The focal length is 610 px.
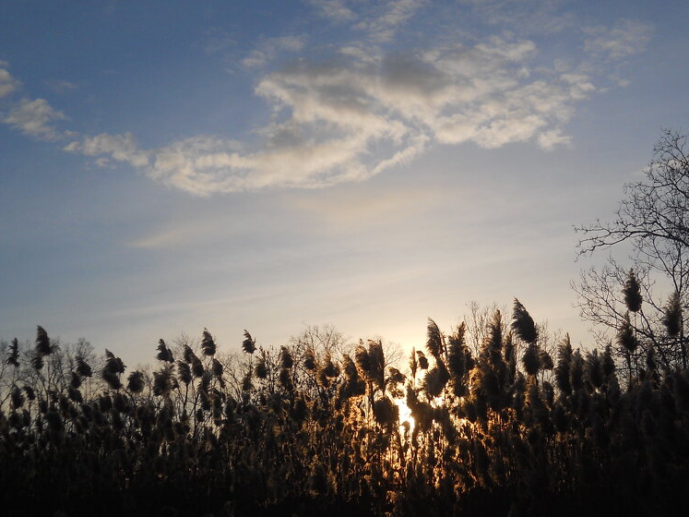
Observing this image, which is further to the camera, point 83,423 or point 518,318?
point 83,423

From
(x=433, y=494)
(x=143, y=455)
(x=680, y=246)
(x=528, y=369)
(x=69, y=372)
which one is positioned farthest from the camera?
(x=680, y=246)

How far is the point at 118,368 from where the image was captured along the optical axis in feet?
39.7

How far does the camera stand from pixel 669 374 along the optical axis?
5.88m

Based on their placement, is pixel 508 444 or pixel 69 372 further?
pixel 69 372

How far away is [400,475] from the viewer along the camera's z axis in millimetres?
7206

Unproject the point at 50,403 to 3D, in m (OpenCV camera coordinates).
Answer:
(-5.55, 2.76, 12.00)

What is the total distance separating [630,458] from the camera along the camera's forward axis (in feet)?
17.1

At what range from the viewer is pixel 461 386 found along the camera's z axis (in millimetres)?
7656

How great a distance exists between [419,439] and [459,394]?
0.84 metres

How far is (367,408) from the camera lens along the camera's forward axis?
9.32 metres

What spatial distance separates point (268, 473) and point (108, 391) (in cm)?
516

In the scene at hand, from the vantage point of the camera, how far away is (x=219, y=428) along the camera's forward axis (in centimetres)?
1143

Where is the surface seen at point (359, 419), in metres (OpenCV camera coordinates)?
(0.24, 2.51, 9.45)

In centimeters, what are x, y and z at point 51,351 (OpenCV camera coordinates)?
(-587, 187, 1277)

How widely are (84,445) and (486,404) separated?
758cm

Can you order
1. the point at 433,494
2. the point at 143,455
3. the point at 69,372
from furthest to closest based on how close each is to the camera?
the point at 69,372 → the point at 143,455 → the point at 433,494

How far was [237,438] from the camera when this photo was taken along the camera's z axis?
37.0 feet

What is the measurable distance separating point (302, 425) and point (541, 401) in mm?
5155

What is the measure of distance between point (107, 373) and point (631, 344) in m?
9.34

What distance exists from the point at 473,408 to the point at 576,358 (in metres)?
1.62

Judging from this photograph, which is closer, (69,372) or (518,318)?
(518,318)

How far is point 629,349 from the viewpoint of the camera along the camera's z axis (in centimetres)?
737
